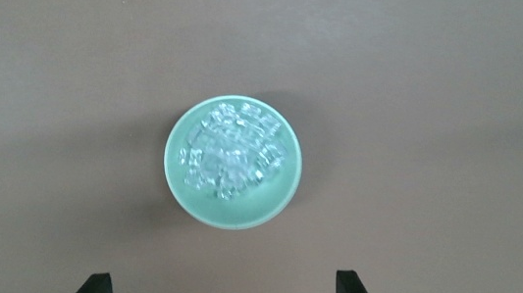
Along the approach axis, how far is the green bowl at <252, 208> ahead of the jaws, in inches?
9.3 inches
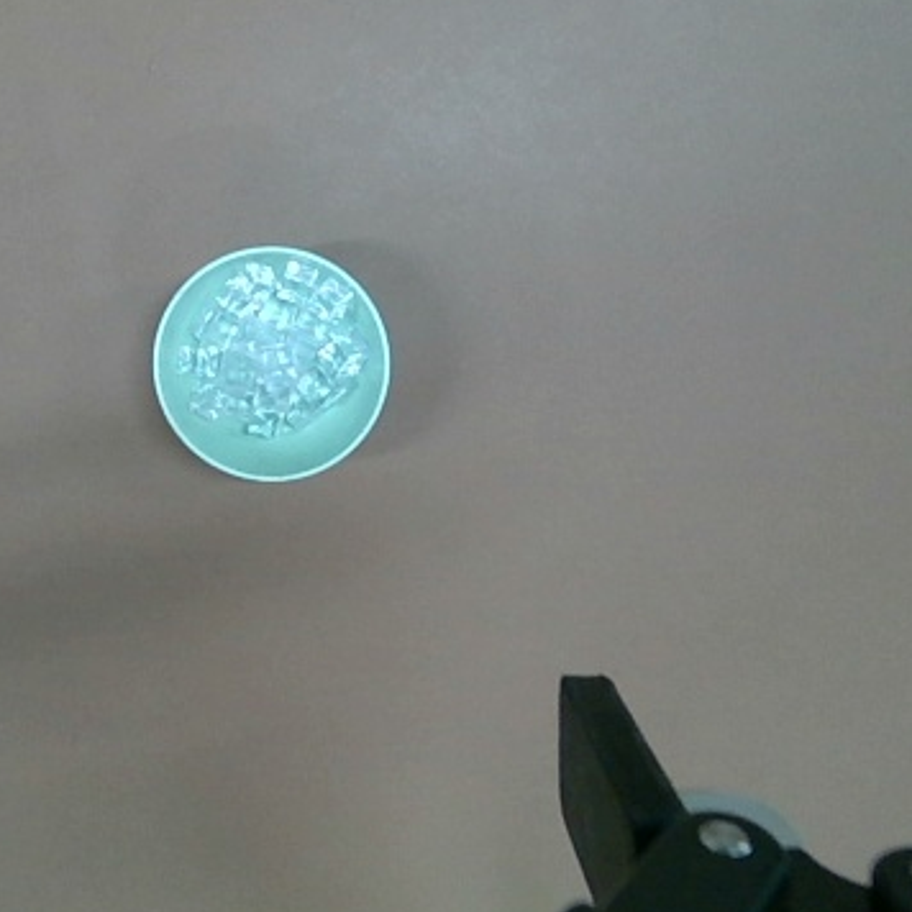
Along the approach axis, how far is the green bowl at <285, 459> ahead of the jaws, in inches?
16.5 inches
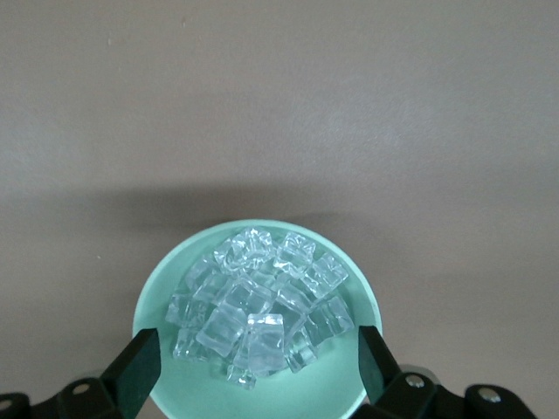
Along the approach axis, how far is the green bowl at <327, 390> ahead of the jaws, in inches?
1.3 inches
